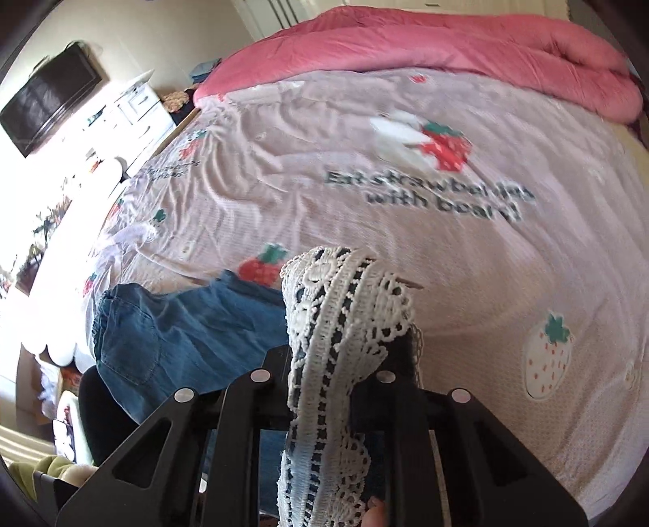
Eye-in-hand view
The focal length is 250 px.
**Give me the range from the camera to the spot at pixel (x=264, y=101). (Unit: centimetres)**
Approximately 50.4 cm.

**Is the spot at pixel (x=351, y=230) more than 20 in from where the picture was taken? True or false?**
False.

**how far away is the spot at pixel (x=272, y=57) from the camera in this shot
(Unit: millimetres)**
Approximately 534 mm.

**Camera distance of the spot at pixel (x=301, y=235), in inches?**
Approximately 10.8 in.

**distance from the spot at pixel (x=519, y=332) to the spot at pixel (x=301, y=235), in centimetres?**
Approximately 23.8 cm.

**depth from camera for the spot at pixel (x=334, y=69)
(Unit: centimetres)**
Approximately 47.1 cm.

